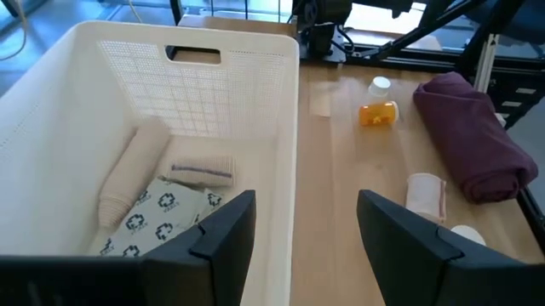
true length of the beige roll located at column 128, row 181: 20 centimetres.
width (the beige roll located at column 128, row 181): 6 centimetres.
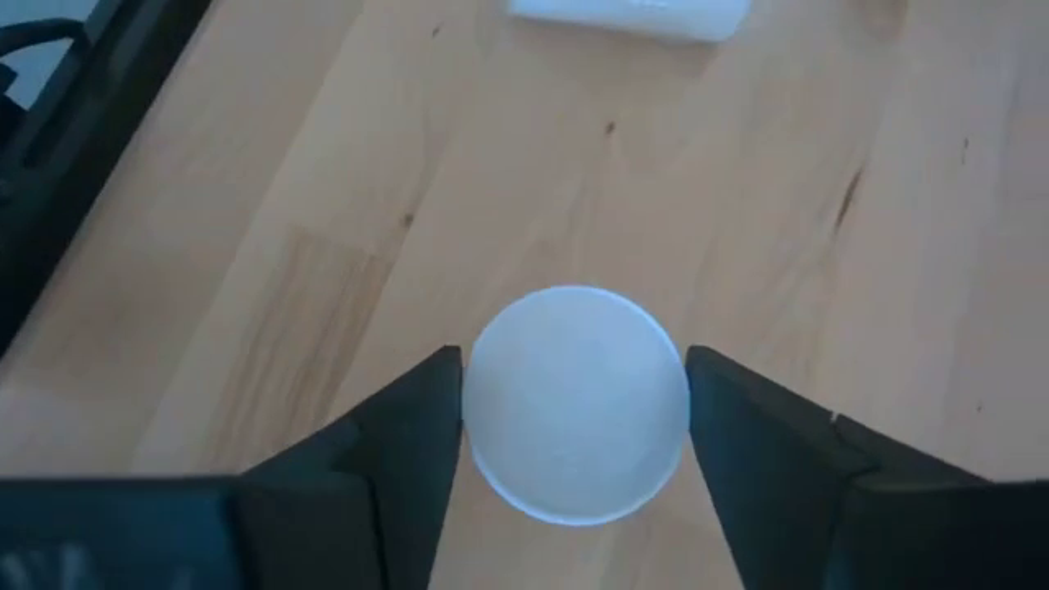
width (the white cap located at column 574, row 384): 4 centimetres.
